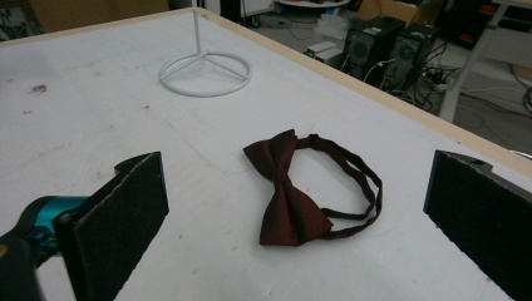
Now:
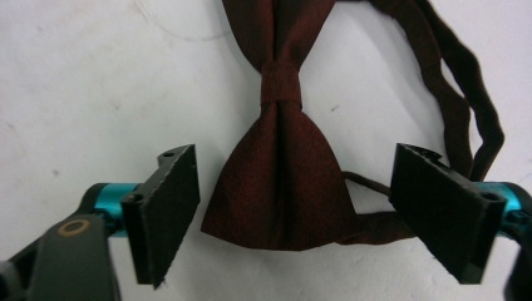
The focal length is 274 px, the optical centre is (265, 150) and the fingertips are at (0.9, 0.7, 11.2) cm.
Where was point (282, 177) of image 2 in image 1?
[292, 212]
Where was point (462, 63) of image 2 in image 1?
[355, 159]
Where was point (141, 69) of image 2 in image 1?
[214, 187]
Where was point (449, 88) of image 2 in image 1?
[354, 169]
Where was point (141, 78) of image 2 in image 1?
[215, 191]
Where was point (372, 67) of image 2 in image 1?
[320, 171]
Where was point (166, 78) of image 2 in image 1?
[226, 189]
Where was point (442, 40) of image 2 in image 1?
[344, 154]
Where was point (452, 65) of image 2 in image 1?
[352, 161]
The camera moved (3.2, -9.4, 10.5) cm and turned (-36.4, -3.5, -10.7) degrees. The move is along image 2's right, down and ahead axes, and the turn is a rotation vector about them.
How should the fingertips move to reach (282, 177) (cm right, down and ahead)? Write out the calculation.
In image 1: (292, 212)
Lens distortion: small
Corrected for the turn = (292, 212) rotated by (36.4, 3.5, 10.7) degrees = (316, 37)
Parallax in y = 37 - 177 = -140 px
Pixels from centre = 37 - 150 = -113 px
Depth = (focal length * move down - pixels from centre * move ahead) / parallax = (274 * (-9.4) - (-113) * 10.5) / (-140) = (-2575.6 - (-1186.5)) / (-140) = -1389.1 / (-140) = 9.9 cm
Right of the camera = (x - centre x) * depth / focal length = (282 - 265) * 9.9 / 274 = 0.6 cm
Down from the camera = (y - centre y) * depth / focal length = (177 - 150) * 9.9 / 274 = 1.0 cm
Offset = (right, down, depth) - fingertips = (0.6, 1.0, 9.9) - (0.9, 0.7, 11.2) = (-0.3, 0.3, -1.3) cm
Would the fingertips close on that exact spot? yes
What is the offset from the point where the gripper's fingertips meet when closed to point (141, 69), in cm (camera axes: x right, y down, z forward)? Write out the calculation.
In image 1: (214, 187)
Lens distortion: small
Corrected for the turn = (214, 187) rotated by (36.4, 3.5, 10.7) degrees = (237, -9)
Parallax in x = 237 - 141 = 96 px
Pixels from centre = 237 - 265 = -28 px
Depth = (focal length * move right - pixels from centre * move ahead) / parallax = (274 * 3.2 - (-28) * 10.5) / 96 = (876.8 - (-294)) / 96 = 1170.8 / 96 = 12.2 cm
Right of the camera = (x - centre x) * depth / focal length = (141 - 265) * 12.2 / 274 = -5.5 cm
Down from the camera = (y - centre y) * depth / focal length = (69 - 150) * 12.2 / 274 = -3.6 cm
Offset = (right, down, depth) - fingertips = (-5.5, -3.6, 12.2) - (0.9, 0.7, 11.2) = (-6.4, -4.3, 1.0) cm
Would the fingertips close on that exact spot? no
